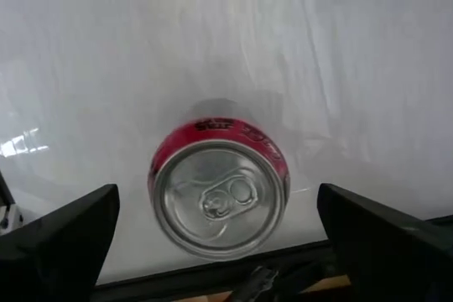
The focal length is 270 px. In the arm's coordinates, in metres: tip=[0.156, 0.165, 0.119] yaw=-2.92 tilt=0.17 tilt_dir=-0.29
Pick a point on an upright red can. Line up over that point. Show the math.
Upright red can: pixel (219, 197)
Where the gripper would land: (223, 185)
Gap right in the picture ≈ -0.001 m
Gap up in the picture ≈ -0.005 m
Picture right, in the arm's axes = (cos(yaw), sin(yaw)) = (cos(-2.92), sin(-2.92)) = (-0.976, -0.220)
Picture up, in the arm's axes = (-sin(yaw), cos(yaw)) = (0.220, -0.976)
Move = gap right · picture right + gap up · picture up = -0.001 · (-0.976, -0.220) + (-0.005) · (0.220, -0.976) = (0.000, 0.005) m
New position = tip + move = (0.156, 0.165) + (0.000, 0.005) = (0.156, 0.170) m
Distance to move = √(0.000² + 0.005²) = 0.005 m
Lined up to begin with (within 0.02 m)? 0.005 < 0.02, so yes
